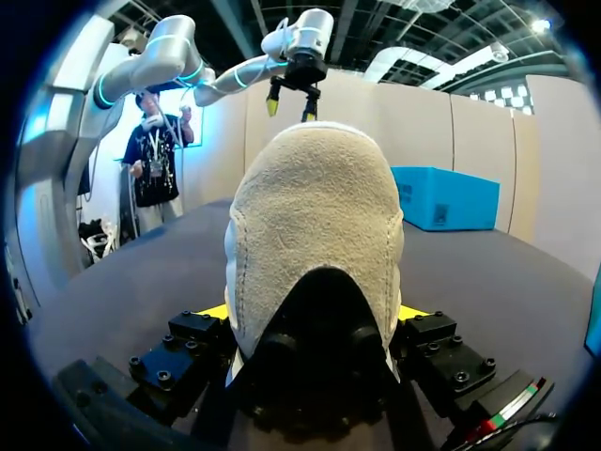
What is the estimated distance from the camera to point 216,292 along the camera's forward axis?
0.173 meters

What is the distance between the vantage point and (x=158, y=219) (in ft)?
3.693

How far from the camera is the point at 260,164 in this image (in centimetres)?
7.8

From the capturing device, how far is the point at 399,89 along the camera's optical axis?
146.6cm

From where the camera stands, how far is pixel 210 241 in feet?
1.021

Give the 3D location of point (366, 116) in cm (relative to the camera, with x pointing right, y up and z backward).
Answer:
(49.6, 107.7, -158.0)

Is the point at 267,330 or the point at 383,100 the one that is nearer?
the point at 267,330

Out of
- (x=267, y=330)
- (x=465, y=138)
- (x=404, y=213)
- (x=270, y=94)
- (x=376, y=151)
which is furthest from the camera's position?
(x=465, y=138)

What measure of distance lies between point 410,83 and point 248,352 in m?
5.884

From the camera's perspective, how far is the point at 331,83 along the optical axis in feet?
4.587

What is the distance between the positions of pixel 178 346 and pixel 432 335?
10.3 centimetres

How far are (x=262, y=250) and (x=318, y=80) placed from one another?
453 mm

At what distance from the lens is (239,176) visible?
6.216ft

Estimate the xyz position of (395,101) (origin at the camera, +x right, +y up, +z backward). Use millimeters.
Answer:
(808, 1281, -1517)

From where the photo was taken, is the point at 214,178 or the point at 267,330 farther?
the point at 214,178

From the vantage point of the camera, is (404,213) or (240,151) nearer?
(404,213)

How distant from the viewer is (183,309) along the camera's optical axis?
0.140 meters

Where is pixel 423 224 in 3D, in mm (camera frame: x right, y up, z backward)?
(245, 16, -395)

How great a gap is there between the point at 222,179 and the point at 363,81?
173.9 cm

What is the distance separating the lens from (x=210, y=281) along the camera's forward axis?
0.626ft

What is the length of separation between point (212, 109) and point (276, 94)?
1.780m

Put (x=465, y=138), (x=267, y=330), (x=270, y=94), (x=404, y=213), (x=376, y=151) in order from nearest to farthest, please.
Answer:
1. (x=267, y=330)
2. (x=376, y=151)
3. (x=270, y=94)
4. (x=404, y=213)
5. (x=465, y=138)

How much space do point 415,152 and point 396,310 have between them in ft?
6.559
